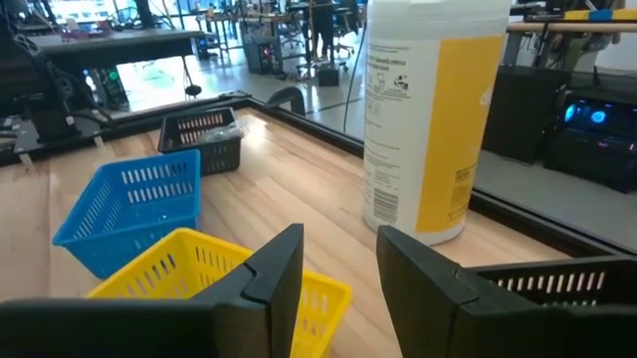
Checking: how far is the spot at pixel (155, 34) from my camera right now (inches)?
~37.9 inches
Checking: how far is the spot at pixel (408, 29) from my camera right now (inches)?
~8.9 inches
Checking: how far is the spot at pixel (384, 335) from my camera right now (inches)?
~9.2 inches
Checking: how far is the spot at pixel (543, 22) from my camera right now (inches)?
~80.3 inches
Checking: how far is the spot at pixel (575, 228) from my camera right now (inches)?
~11.7 inches
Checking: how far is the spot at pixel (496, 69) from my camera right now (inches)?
~9.7 inches
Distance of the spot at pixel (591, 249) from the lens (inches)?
~10.9 inches
